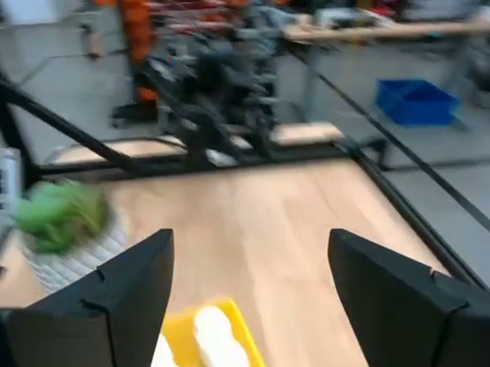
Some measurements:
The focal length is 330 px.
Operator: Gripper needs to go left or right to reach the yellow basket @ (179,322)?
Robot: left
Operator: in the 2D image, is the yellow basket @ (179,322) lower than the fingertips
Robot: yes
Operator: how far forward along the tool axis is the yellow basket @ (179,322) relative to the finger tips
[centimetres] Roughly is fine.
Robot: 22
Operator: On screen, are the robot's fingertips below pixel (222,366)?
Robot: no
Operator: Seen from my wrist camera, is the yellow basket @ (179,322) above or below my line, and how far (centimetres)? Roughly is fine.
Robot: 24 down
